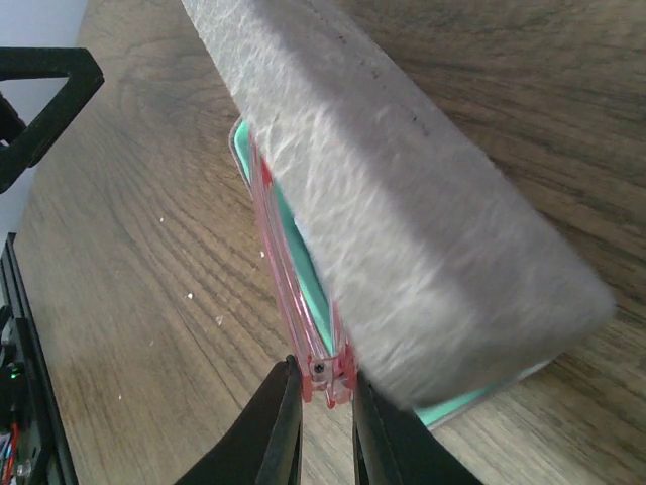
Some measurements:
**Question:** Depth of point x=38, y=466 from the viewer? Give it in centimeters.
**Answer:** Depth: 33.8 cm.

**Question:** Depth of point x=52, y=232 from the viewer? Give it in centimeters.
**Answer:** Depth: 44.4 cm.

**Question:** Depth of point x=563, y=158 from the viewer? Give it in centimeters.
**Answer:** Depth: 11.4 cm.

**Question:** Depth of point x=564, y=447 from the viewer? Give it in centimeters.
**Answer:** Depth: 10.4 cm.

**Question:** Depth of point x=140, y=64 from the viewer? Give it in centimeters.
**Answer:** Depth: 34.3 cm.

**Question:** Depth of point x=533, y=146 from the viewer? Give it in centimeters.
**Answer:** Depth: 12.0 cm.

